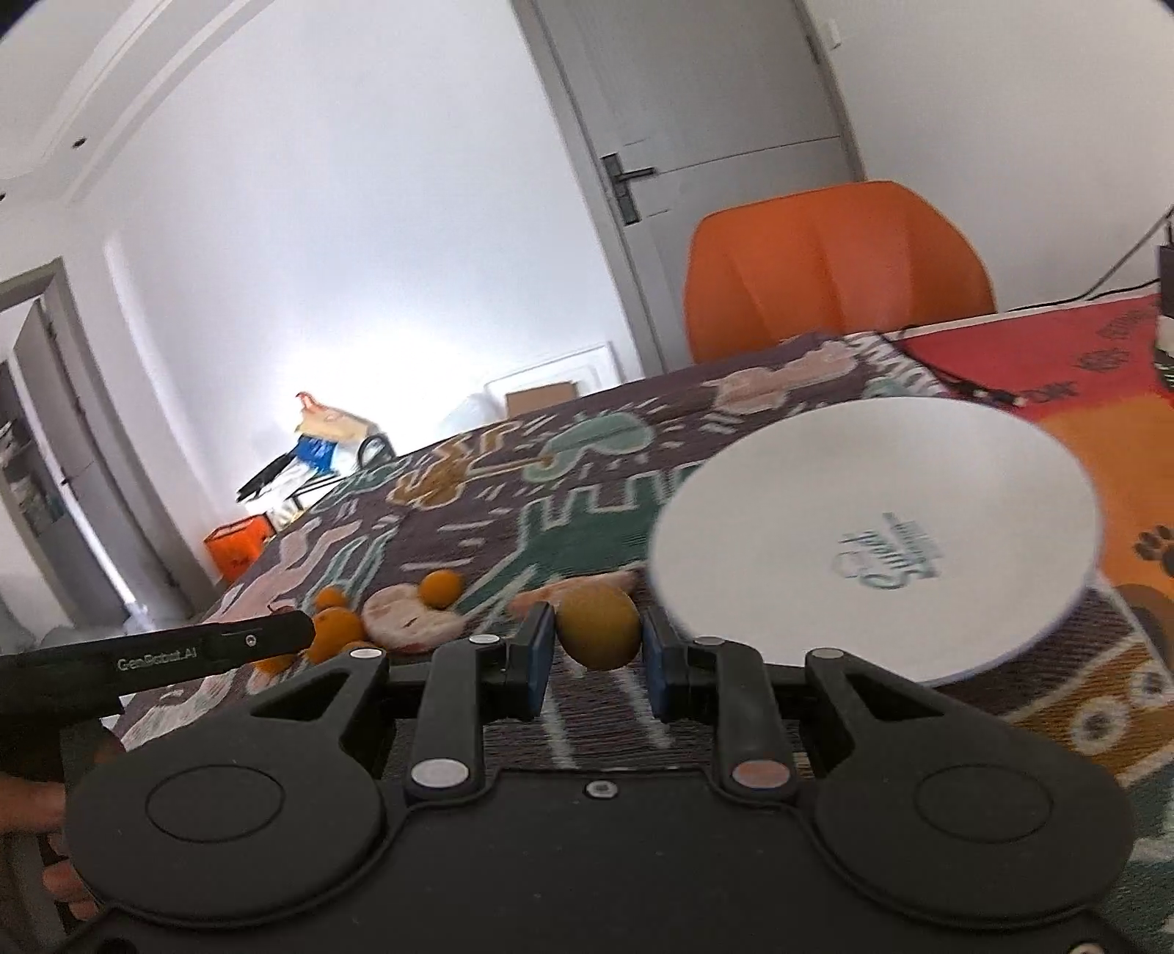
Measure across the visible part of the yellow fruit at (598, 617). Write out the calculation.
Actual size ~ 2.1 cm
Edge pixels: (598, 583), (598, 670)
Apparent size = 670 - 583 = 87 px
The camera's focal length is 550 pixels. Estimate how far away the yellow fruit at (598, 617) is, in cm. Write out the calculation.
Depth = focal length * actual size / apparent size = 550 * 2.1 / 87 = 13.3 cm
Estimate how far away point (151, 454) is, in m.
2.042
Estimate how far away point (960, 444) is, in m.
0.248
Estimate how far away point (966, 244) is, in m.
0.615
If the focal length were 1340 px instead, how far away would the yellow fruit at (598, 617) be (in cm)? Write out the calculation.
Depth = focal length * actual size / apparent size = 1340 * 2.1 / 87 = 32.3 cm
